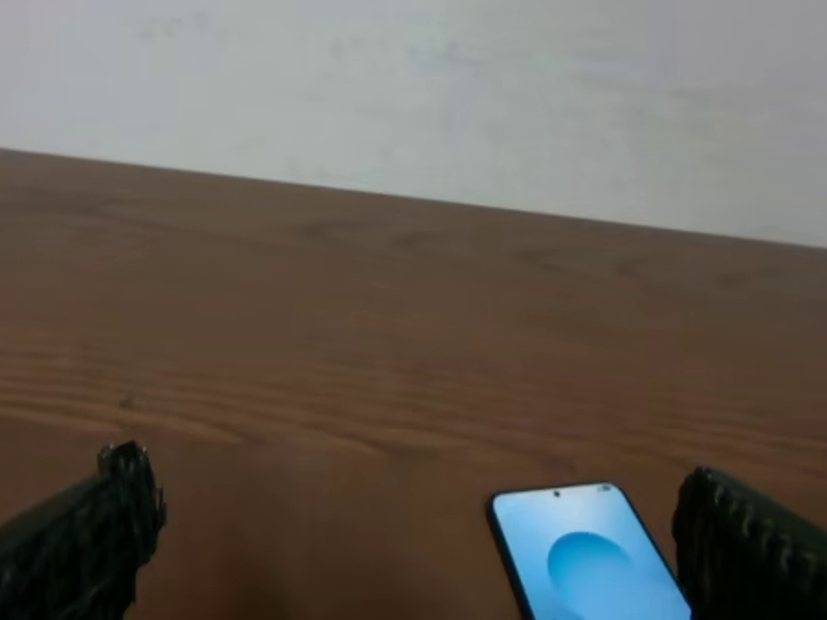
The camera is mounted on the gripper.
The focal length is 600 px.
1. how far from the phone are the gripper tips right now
Distance from the claw tips to the phone is estimated at 21.1 cm.
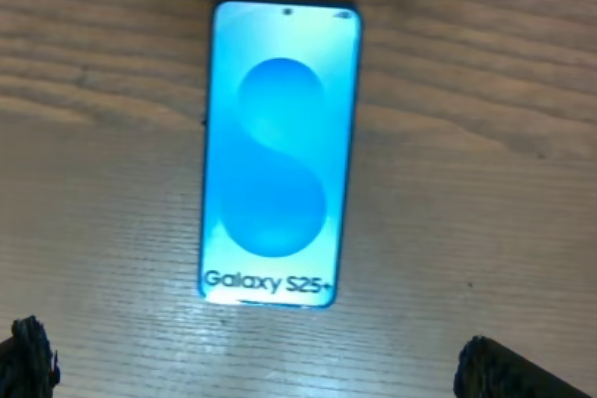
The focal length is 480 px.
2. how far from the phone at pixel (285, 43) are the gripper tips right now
Distance from the claw tips to the phone is estimated at 17.8 cm.
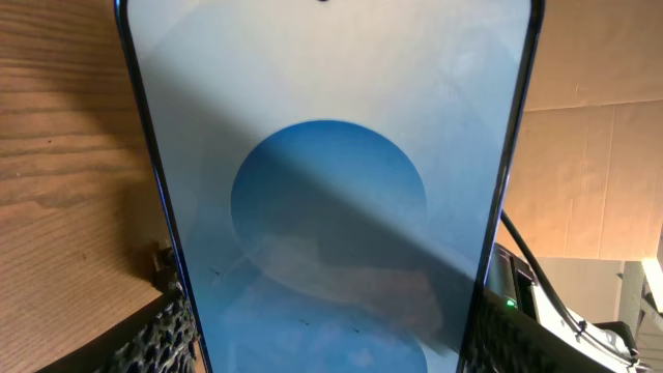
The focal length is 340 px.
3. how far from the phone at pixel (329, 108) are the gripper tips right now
Distance from the claw tips to the phone is estimated at 5.6 cm.
